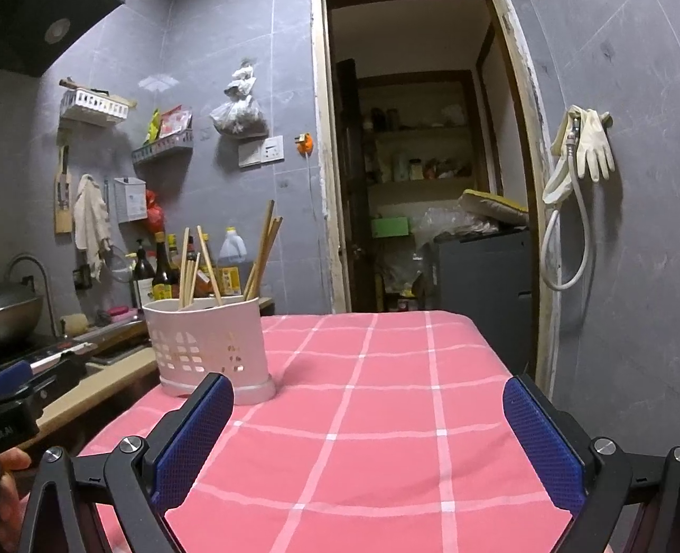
Is the surface at [211, 530] nearer the camera than the surface at [417, 177], or is it the reverse?
A) the surface at [211, 530]
B) the surface at [417, 177]
A) the surface at [211, 530]
Which of these is closer to the viewer: the surface at [252, 245] or the surface at [560, 273]?
A) the surface at [252, 245]
B) the surface at [560, 273]
B) the surface at [560, 273]
Measure how far the surface at [252, 245] and the surface at [317, 30] are from each other.
A) 33.4 inches
B) 53.4 inches
C) 20.9 inches
A) 33.4 inches
How far does the surface at [375, 219] lie from the point of view of this shot?
A) 230.7 inches
B) 140.4 inches
C) 85.5 inches
D) 52.0 inches
C) 85.5 inches
